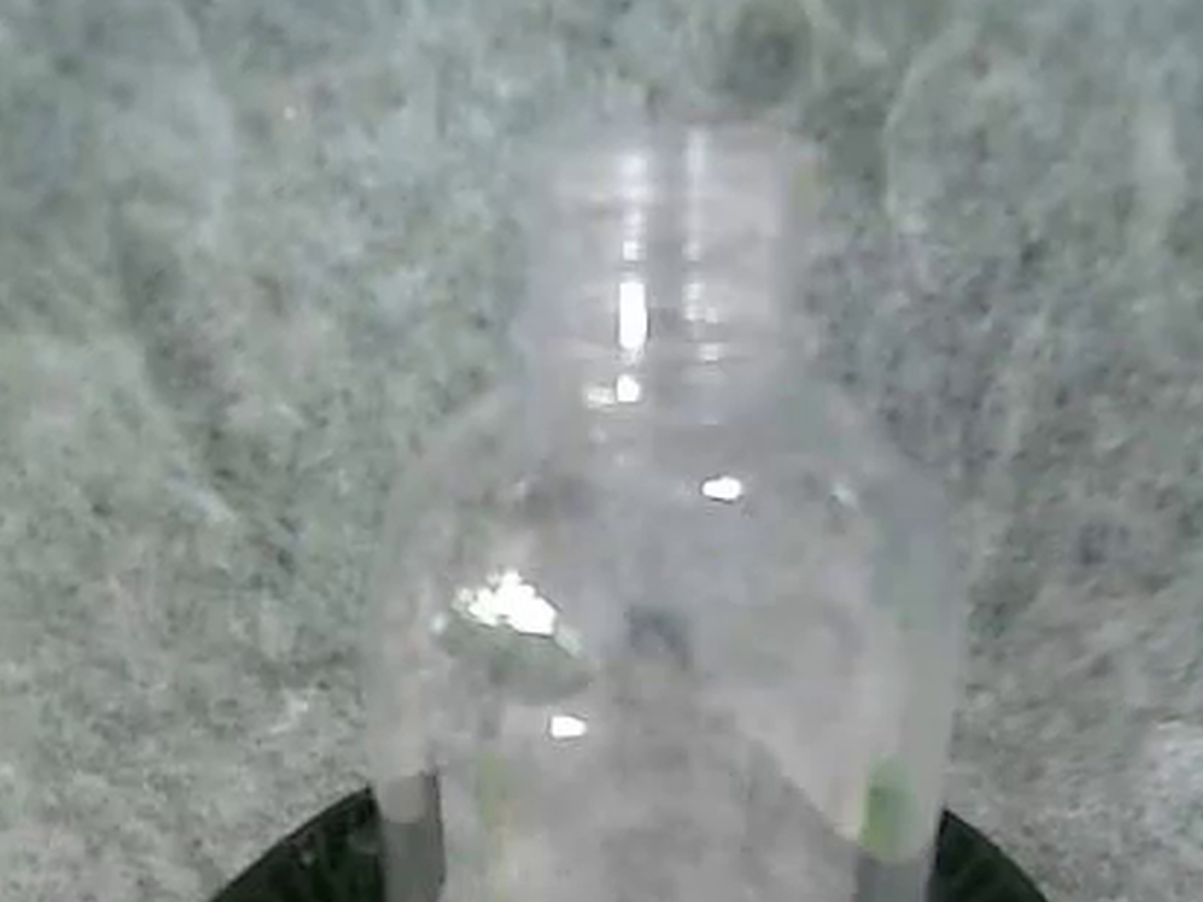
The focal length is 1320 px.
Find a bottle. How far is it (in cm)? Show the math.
Location: (662, 669)
Endpoints: (370, 721), (949, 721)
Size in pixels = 949 − 370 = 579 px
Real size ≈ 5.3 cm
Distance = focal length × real size / size in pixels = 1320 × 5.3 / 579 = 12.1 cm
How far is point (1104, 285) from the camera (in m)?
0.109
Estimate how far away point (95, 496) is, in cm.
11.9
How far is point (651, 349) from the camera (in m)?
0.104
